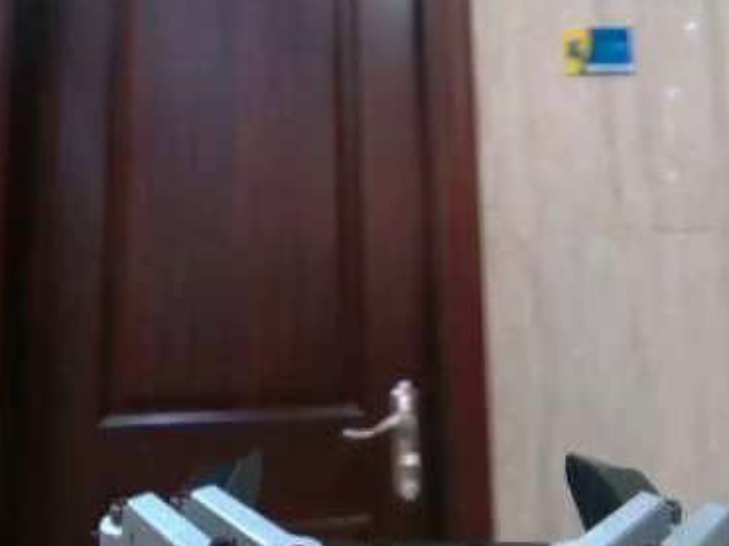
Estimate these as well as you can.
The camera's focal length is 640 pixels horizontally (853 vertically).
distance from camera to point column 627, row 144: 101 centimetres
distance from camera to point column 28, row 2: 107 centimetres
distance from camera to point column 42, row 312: 104 centimetres
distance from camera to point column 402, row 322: 106 centimetres
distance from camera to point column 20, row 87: 104 centimetres
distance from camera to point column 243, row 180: 109 centimetres
